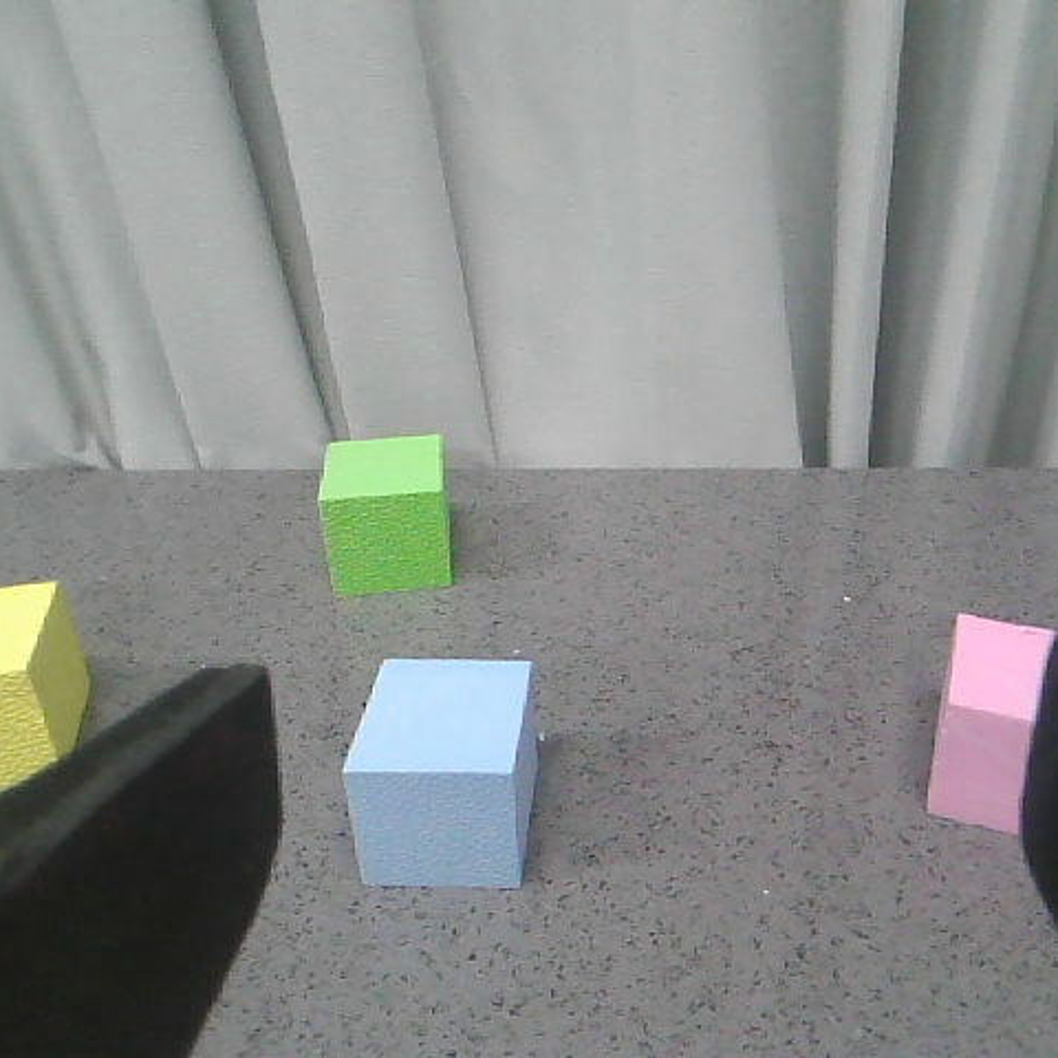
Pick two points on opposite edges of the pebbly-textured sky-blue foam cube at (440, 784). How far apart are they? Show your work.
Real size ≈ 8.4 cm
Opposite edges: (440, 660), (440, 887)
Size in the image = 887 - 660 = 227 px
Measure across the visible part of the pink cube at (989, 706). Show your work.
Real size ≈ 8.1 cm
Opposite edges: (968, 820), (1006, 623)
Size in the image = √((1006 - 968)² + (820 - 623)²) = 201 px
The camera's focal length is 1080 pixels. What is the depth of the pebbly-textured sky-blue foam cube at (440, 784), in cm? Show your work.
Distance = focal length · real size / size in the image = 1080 · 8.4 / 227 = 40.0 cm
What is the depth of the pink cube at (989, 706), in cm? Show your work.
Distance = focal length · real size / size in the image = 1080 · 8.1 / 201 = 43.5 cm
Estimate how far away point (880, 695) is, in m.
0.505
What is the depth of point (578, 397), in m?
0.678
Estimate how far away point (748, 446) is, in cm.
68.6
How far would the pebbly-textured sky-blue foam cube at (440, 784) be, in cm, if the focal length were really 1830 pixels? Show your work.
Distance = focal length · real size / size in the image = 1830 · 8.4 / 227 = 67.7 cm
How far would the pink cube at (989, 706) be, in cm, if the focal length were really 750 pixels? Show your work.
Distance = focal length · real size / size in the image = 750 · 8.1 / 201 = 30.2 cm
